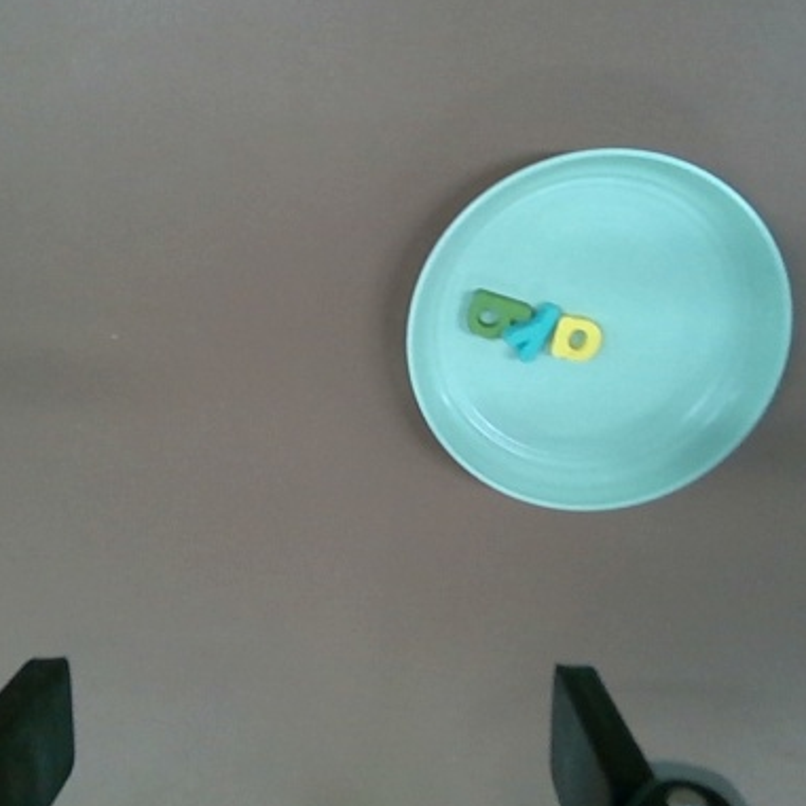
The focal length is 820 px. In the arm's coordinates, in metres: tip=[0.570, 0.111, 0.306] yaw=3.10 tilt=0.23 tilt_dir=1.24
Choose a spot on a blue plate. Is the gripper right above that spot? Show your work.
Blue plate: pixel (625, 237)
Spot straight below the gripper: (384, 306)
Gap right in the picture: about 0.126 m
Gap up in the picture: about 0.039 m
Picture right, in the arm's axes = (cos(yaw), sin(yaw)) = (cos(3.10), sin(3.10)) = (-0.999, 0.042)
Picture up, in the arm's axes = (-sin(yaw), cos(yaw)) = (-0.042, -0.999)
Move = gap right * picture right + gap up * picture up = 0.126 * (-0.999, 0.042) + 0.039 * (-0.042, -0.999) = (-0.128, -0.034) m
Goal = tip + move = (0.570, 0.111) + (-0.128, -0.034) = (0.442, 0.077) m
Length of the move = sqrt((-0.128)^2 + (-0.034)^2) = 0.132 m
Lined up (within 0.02 m)? 0.132 >= 0.02, so no
